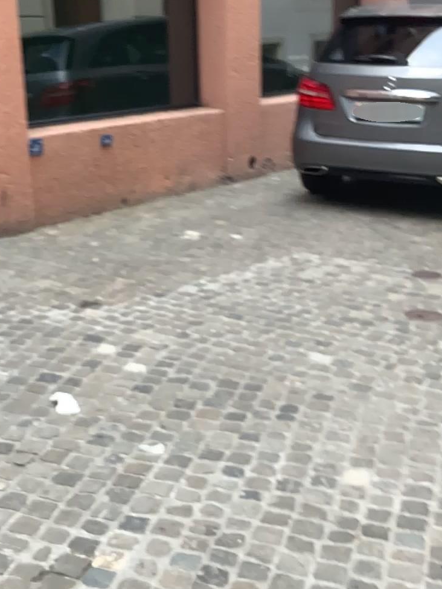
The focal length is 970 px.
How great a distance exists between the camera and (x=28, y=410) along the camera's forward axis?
3.74 metres

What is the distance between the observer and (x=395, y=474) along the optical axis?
3477 millimetres

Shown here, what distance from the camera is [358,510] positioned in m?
3.20

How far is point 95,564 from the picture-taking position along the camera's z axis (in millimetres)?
2779

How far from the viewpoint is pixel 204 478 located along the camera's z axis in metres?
3.34

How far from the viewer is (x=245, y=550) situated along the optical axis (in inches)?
115
